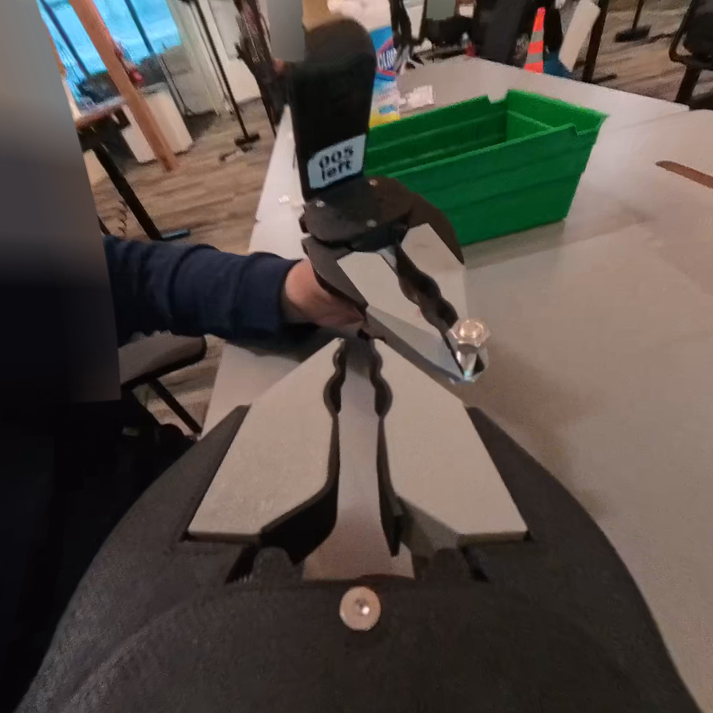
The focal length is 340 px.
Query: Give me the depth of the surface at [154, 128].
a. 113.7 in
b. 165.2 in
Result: b.
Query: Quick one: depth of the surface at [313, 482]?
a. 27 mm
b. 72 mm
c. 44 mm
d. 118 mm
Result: b.
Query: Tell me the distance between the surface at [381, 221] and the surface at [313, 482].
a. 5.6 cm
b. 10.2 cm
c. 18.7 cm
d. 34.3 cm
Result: c.
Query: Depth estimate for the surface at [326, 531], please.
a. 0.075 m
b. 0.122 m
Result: a.
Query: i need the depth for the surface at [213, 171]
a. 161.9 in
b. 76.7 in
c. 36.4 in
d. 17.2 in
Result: a.
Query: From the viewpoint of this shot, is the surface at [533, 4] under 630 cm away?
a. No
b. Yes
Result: b.
